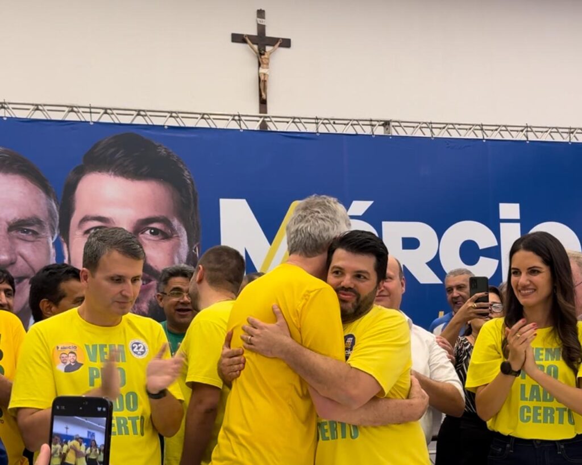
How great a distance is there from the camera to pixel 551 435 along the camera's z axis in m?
2.58

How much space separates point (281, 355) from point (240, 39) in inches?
275

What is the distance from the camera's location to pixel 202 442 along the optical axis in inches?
104

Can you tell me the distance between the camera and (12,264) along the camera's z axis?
5.32m

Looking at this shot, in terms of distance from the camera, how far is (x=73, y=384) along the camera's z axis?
7.45 ft

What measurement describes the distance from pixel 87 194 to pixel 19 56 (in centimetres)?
297

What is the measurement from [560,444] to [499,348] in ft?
1.33

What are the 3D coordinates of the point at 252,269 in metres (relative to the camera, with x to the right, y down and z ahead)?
(-0.31, 0.30, 5.75)

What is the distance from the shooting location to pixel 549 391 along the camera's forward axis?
252 cm

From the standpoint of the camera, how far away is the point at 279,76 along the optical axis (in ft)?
28.3

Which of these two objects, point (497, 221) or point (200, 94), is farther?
point (200, 94)

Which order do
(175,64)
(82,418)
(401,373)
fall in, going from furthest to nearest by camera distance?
1. (175,64)
2. (401,373)
3. (82,418)

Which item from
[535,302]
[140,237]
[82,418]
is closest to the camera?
[82,418]

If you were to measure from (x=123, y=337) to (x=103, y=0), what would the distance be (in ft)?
21.2

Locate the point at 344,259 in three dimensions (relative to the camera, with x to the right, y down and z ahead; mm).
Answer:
(157, 80, 2105)

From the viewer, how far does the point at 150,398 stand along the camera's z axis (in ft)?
7.54

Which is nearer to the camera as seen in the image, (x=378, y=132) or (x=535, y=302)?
(x=535, y=302)

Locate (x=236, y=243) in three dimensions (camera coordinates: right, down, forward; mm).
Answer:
(-443, 85, 5762)

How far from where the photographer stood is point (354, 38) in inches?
344

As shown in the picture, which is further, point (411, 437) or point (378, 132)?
point (378, 132)

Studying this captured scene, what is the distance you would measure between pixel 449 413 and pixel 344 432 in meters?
0.90

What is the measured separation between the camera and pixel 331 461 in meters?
2.10

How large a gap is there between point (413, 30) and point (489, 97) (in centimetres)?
130
